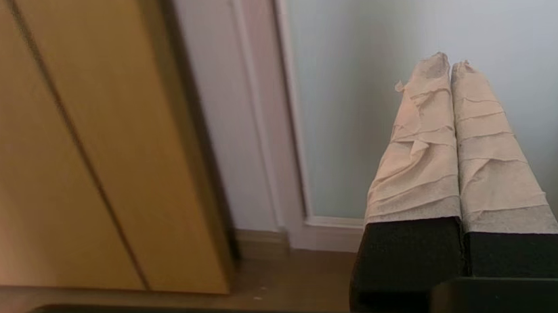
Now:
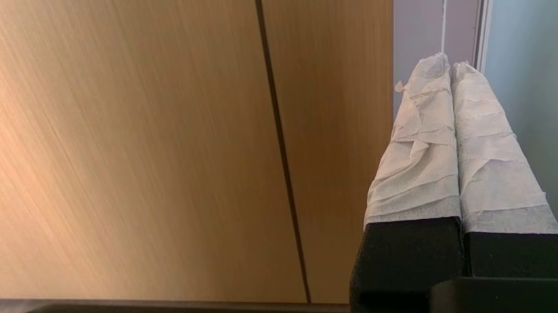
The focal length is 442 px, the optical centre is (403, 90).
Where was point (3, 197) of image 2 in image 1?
out of view
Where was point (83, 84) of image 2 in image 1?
out of view
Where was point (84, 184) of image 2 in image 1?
out of view
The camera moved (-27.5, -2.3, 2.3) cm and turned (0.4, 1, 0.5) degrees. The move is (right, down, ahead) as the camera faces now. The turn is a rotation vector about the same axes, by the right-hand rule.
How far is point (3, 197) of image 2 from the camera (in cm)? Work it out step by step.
Match in image 1: out of view, so can't triangulate
Depth by eye ≈ 68.3 cm
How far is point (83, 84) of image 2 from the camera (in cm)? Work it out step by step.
Match in image 1: out of view, so can't triangulate
Depth by eye ≈ 56.5 cm
